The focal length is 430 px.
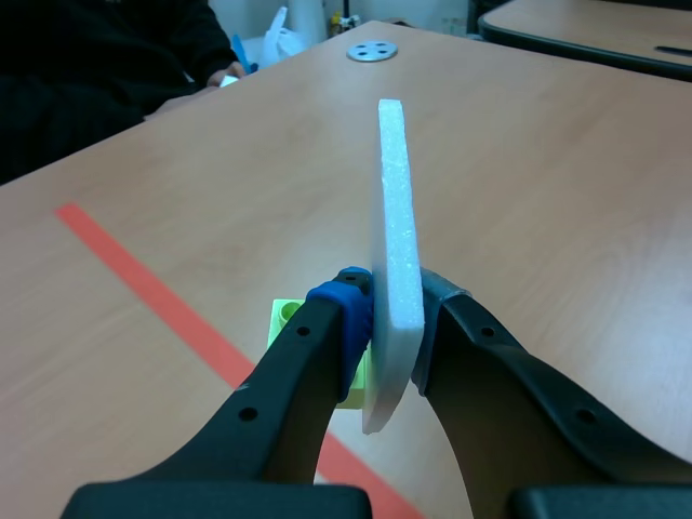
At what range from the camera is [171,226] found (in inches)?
14.13

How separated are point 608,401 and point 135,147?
0.48m

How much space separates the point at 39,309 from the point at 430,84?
443 mm

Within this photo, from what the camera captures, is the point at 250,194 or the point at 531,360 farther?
the point at 250,194

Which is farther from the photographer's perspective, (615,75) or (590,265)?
(615,75)

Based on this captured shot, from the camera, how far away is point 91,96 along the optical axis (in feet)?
1.75

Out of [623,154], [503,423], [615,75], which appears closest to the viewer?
[503,423]

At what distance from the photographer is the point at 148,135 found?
18.30 inches

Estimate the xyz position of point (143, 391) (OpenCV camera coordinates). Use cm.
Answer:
(-12.6, 7.6, 25.7)

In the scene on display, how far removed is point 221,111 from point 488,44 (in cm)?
35.9

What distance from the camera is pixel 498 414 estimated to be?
0.08m

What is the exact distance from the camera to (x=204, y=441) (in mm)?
61

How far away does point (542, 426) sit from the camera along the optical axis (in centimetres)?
6.6

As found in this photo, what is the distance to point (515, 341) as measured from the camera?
86 mm

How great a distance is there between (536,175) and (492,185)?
0.136 feet

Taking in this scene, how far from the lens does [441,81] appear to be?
49.6cm

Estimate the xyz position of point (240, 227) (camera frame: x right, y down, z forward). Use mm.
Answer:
(-90, -33, 351)

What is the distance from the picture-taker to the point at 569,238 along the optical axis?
31.4 centimetres

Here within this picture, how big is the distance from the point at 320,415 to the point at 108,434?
0.21 meters

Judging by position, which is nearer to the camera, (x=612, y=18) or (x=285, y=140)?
(x=285, y=140)

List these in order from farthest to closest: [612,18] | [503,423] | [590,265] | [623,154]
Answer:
[612,18], [623,154], [590,265], [503,423]

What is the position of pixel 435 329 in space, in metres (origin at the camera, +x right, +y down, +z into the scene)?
(0.020, 0.015, 0.102)

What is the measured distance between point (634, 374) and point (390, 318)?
0.22m
